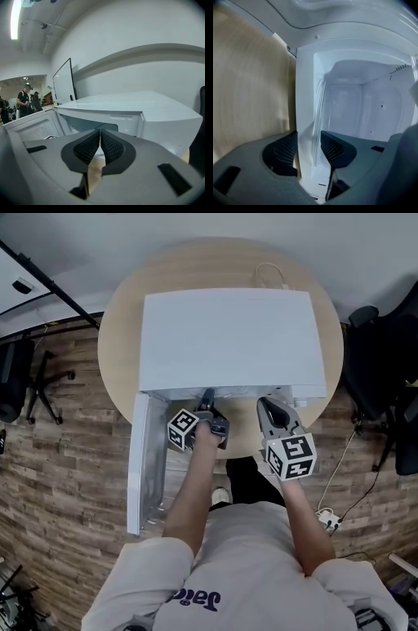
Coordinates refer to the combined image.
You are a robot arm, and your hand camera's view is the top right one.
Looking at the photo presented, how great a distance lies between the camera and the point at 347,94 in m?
0.237

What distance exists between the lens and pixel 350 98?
0.235m

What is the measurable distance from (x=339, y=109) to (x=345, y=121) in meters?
0.061

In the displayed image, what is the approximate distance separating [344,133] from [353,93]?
18.1 centimetres

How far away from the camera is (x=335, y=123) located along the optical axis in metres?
0.268

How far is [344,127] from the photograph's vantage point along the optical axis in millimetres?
253

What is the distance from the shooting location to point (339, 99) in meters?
0.247

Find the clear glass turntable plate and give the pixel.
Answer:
[317, 116]

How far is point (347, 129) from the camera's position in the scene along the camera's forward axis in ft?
0.828

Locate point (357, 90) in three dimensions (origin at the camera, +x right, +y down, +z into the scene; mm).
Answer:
(174, -48, 225)

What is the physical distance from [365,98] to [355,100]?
0.132ft

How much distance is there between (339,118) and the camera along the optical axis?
25.8cm

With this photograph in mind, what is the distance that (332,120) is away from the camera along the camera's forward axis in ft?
0.911

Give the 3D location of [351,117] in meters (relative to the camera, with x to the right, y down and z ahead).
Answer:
(0.152, 0.064, 0.240)

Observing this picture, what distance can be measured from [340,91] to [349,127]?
0.549ft
